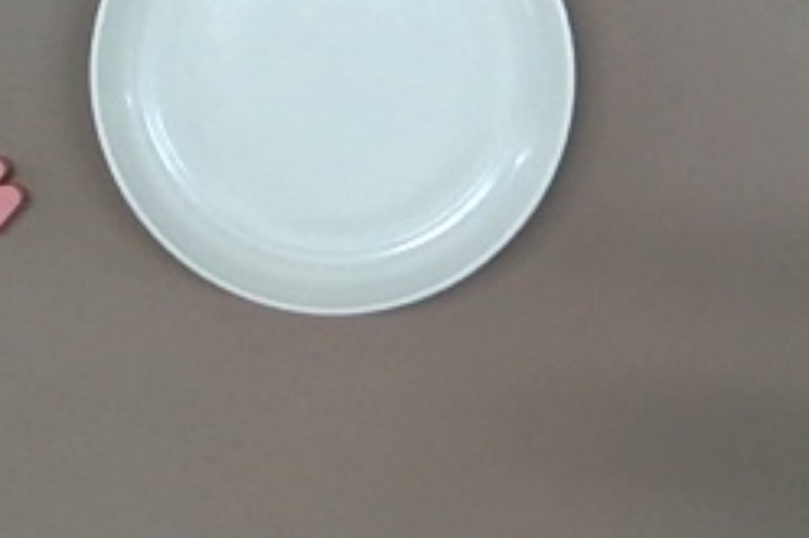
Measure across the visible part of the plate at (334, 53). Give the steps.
Real span ≈ 19.6 cm
Edges: (92, 74), (572, 74)
Span in the image = 572 - 92 = 480 px
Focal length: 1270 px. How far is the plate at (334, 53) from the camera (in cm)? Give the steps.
Depth = focal length · real span / span in the image = 1270 · 19.6 / 480 = 51.9 cm
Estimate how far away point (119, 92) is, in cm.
52.2
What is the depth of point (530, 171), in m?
0.531
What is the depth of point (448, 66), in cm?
53.6
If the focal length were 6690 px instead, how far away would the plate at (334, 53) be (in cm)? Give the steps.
Depth = focal length · real span / span in the image = 6690 · 19.6 / 480 = 273.2 cm
